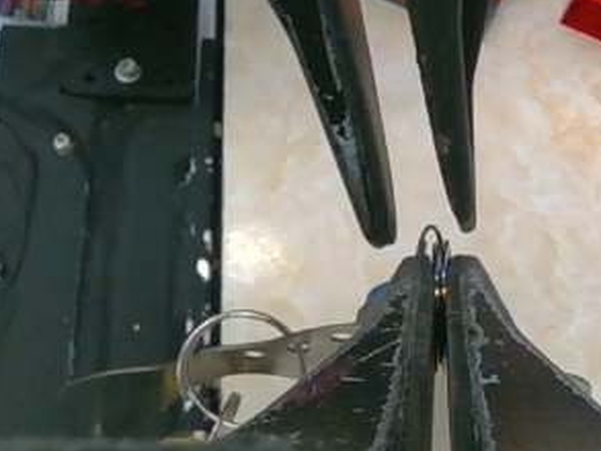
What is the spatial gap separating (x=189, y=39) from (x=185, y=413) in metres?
0.211

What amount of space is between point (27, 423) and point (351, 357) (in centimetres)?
34.4

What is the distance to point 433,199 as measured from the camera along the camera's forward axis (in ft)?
1.616

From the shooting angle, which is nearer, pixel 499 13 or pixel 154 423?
pixel 154 423

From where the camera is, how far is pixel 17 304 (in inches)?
17.28

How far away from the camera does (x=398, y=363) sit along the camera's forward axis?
97 millimetres

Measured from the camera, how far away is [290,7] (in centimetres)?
13.6

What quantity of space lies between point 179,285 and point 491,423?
15.08 inches

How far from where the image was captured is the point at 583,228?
49.3 centimetres

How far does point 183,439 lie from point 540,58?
0.313m

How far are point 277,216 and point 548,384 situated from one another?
39.2 cm

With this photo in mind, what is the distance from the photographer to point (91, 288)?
44.9 cm

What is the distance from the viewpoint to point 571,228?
492 mm

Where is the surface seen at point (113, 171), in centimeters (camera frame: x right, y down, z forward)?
(-9.3, -2.9, 47.9)

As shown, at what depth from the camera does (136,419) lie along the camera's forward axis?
0.425 metres

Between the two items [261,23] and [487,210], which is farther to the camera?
[261,23]

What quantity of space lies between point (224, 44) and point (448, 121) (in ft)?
1.314

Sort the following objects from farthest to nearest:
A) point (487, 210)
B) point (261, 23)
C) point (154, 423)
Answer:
point (261, 23) > point (487, 210) > point (154, 423)

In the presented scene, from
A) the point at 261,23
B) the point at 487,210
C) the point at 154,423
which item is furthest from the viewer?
the point at 261,23

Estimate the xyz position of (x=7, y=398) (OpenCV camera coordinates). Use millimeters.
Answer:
(-123, 74, 419)

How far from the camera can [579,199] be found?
19.74 inches

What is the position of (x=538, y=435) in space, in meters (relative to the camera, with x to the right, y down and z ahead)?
(0.021, 0.018, 0.076)
